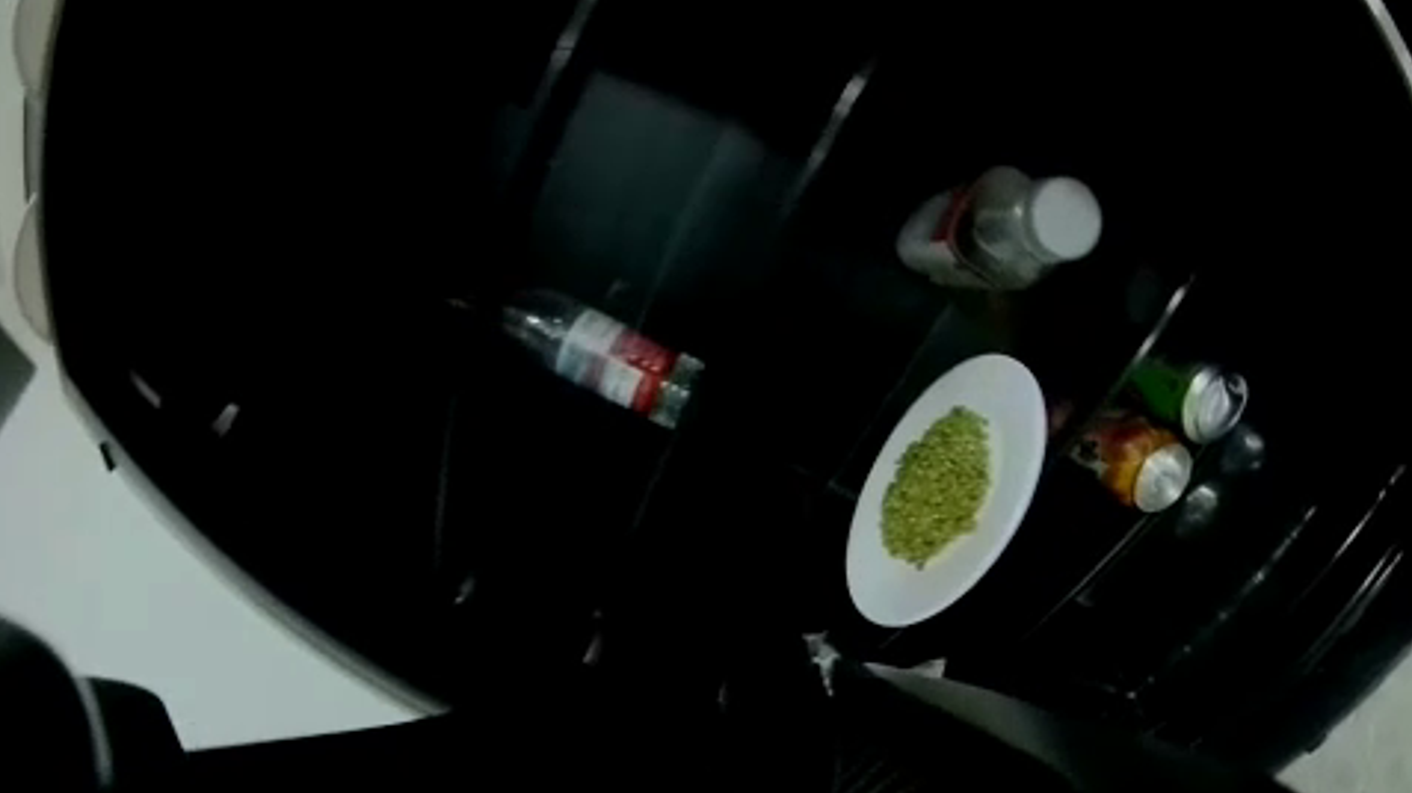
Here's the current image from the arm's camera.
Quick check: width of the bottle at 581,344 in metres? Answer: About 0.060m
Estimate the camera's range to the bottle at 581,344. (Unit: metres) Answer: About 0.335m
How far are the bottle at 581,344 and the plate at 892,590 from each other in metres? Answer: About 0.285m
